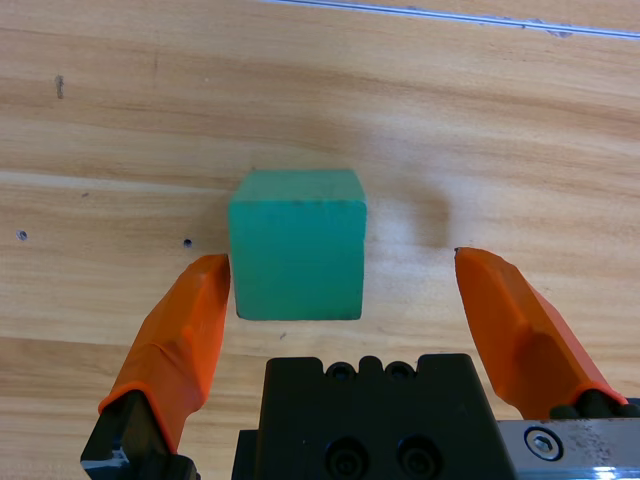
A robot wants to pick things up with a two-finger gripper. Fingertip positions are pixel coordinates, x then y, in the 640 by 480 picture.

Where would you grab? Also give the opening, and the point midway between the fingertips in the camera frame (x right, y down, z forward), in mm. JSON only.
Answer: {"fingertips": [[218, 228], [384, 229]], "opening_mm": 62, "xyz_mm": [-7, -5, 146]}

